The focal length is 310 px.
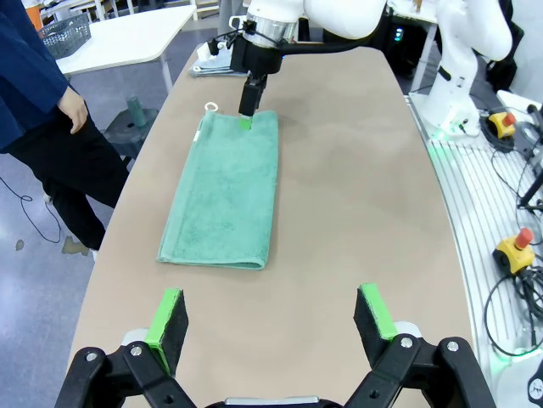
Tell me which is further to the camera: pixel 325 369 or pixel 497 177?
pixel 497 177

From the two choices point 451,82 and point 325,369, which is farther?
point 451,82

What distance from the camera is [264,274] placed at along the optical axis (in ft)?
1.436

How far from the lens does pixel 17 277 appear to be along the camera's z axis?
1.341 m

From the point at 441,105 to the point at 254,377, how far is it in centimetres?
85.8

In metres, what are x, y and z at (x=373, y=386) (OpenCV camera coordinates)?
(0.029, 0.050, 0.075)

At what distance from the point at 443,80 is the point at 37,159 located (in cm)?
122.6

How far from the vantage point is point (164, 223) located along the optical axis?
1.618 feet

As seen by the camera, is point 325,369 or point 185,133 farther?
point 185,133

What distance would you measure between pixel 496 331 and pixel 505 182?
0.469m

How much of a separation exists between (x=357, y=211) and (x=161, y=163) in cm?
37.7

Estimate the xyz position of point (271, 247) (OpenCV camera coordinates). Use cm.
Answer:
(0.1, 5.7, 46.4)

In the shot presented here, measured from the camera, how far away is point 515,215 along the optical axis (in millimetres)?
657

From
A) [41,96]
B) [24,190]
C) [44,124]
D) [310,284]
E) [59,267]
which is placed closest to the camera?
[310,284]

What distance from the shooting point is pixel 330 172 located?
21.66 inches

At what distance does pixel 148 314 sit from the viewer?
40.1 cm

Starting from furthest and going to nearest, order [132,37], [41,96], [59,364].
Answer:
1. [59,364]
2. [132,37]
3. [41,96]

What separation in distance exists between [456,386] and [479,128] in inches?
41.54

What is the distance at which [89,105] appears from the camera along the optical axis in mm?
2250

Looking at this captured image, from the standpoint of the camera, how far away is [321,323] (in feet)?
1.293

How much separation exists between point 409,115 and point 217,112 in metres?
0.449

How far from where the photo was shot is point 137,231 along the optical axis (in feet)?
1.586

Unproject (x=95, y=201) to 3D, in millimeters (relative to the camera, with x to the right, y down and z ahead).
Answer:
(-1048, -47, 1640)
